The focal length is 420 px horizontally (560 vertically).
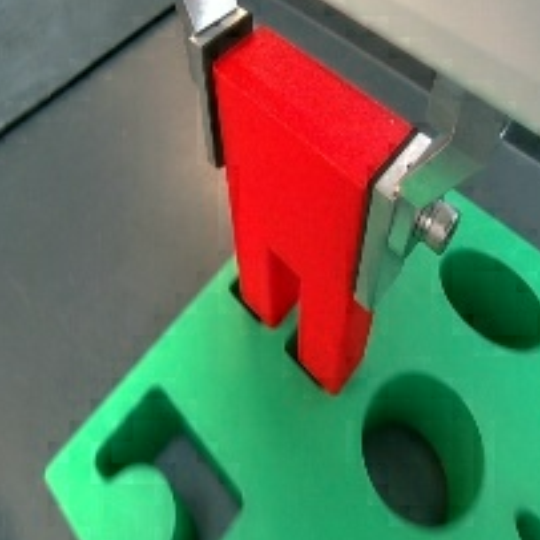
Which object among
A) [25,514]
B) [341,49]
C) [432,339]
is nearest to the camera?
[432,339]

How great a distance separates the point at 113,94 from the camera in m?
0.374

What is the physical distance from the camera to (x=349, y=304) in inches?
5.62

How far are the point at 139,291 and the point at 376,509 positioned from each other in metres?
0.184

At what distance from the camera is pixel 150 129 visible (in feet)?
1.153

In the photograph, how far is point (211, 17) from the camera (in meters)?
0.135

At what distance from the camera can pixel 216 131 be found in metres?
0.149

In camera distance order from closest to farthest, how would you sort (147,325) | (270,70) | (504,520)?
(270,70) < (504,520) < (147,325)

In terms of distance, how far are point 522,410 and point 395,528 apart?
7.2 centimetres

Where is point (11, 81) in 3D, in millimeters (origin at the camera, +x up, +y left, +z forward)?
(121, 221, 359)

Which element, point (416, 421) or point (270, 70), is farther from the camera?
point (416, 421)

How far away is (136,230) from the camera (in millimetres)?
303

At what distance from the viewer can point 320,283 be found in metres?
0.146

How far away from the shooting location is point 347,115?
12.1 centimetres

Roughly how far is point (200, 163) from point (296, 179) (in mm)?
216

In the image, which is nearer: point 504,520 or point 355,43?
point 504,520

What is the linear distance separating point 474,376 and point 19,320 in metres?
0.274

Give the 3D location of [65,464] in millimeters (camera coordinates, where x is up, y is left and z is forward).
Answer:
(-65, 91, 181)

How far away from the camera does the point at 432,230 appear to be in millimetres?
111

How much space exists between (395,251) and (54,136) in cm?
33.1

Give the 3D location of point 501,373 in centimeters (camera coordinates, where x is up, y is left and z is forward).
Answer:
(-3.6, -10.8, 18.9)

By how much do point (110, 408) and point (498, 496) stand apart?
172 mm

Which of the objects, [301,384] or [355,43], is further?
[355,43]
